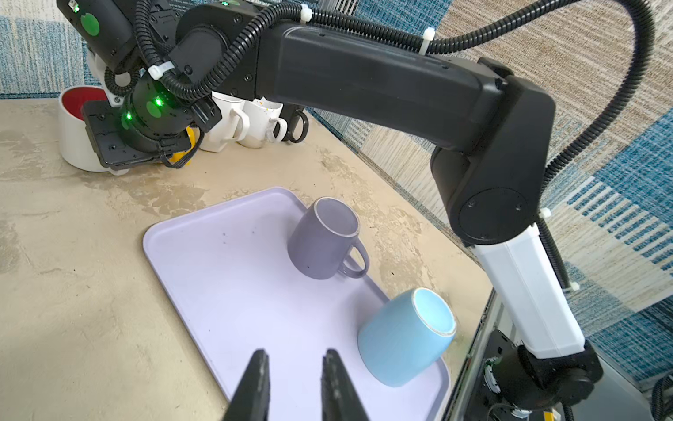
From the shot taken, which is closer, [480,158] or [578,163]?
[480,158]

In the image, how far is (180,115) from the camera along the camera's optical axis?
248mm

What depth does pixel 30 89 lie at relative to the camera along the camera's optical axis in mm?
424

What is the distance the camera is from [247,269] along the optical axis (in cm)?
40.0

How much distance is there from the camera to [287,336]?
1.206ft

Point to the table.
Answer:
(7,239)

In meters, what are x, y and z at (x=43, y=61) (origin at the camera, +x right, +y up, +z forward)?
(-0.480, 0.227, 0.418)

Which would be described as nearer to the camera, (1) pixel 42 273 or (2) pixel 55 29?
(1) pixel 42 273

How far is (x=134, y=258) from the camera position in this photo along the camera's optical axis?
0.335m

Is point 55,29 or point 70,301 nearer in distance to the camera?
point 70,301

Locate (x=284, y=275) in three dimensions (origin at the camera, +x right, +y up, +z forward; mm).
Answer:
(-78, -87, 426)

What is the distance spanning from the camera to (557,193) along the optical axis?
2.124ft

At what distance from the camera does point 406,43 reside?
8.92 inches

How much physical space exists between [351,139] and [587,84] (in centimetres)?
49.8

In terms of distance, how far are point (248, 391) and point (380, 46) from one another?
219 millimetres

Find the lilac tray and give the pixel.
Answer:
[222, 271]

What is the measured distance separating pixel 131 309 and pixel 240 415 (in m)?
0.312

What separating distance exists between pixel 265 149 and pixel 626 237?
696 mm

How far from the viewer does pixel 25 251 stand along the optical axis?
0.280m
